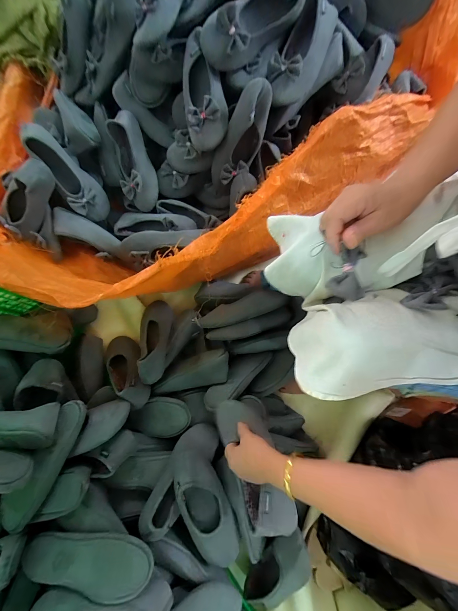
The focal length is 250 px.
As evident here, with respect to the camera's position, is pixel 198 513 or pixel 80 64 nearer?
pixel 198 513

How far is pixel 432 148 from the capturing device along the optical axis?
11.48 inches

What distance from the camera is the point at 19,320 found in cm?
61.7

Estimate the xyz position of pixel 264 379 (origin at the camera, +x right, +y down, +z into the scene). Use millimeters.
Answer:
(91, 193, 646)

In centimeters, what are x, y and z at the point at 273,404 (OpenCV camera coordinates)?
(12.0, 26.7, 67.1)

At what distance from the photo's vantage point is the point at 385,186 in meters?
0.293

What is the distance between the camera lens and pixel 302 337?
16.01 inches

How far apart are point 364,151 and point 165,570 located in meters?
1.003

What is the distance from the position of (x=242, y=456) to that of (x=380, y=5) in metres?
1.060

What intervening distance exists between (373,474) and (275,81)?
0.746 m

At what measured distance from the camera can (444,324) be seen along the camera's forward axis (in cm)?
32.4

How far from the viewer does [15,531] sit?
47.0cm

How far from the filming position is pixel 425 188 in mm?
296

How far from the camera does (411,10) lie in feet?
2.146

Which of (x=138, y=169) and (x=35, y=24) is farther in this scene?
(x=35, y=24)

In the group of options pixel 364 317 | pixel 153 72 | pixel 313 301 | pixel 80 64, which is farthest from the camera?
pixel 80 64

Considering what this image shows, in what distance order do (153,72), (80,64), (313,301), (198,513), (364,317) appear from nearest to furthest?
1. (364,317)
2. (313,301)
3. (198,513)
4. (153,72)
5. (80,64)

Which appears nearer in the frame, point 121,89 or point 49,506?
point 49,506

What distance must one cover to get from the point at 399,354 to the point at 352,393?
0.257 feet

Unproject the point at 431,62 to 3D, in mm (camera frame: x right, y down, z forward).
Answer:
(493, -591, 608)

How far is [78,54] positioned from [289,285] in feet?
2.941

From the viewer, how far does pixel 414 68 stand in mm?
615

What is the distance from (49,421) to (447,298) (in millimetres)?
706
